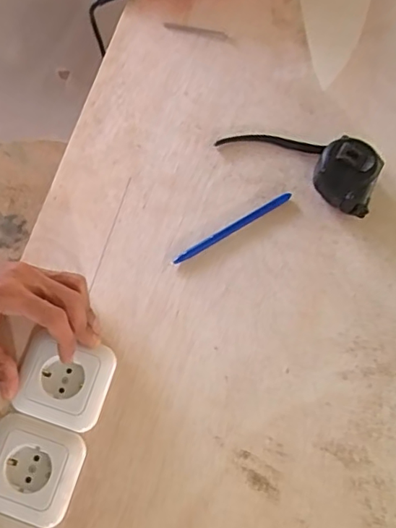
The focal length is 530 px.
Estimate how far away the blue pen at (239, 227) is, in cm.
52.3
